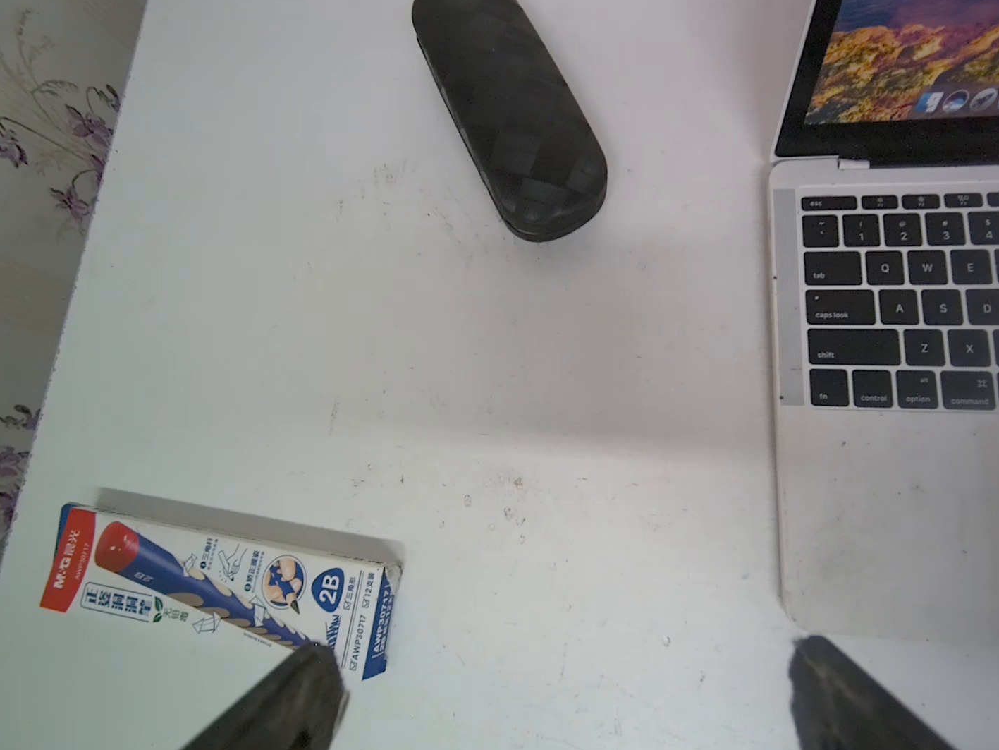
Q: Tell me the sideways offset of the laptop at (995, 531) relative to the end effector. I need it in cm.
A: right: 18.6 cm
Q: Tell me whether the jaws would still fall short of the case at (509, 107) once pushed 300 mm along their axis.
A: no
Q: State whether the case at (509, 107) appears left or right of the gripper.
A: left
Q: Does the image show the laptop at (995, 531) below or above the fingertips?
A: above
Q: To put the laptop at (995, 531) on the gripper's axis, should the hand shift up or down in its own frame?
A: down
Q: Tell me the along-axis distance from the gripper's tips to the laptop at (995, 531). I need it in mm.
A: 96 mm
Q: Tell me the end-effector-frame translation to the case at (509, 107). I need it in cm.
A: left: 2.8 cm, then up: 9.9 cm, then forward: 21.4 cm
